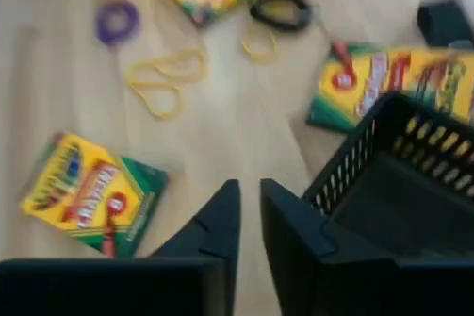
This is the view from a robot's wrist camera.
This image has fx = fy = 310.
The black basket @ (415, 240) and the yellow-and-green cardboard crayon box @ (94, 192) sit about 22.4 cm from each other.
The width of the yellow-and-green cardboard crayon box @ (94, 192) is 6.7 cm.
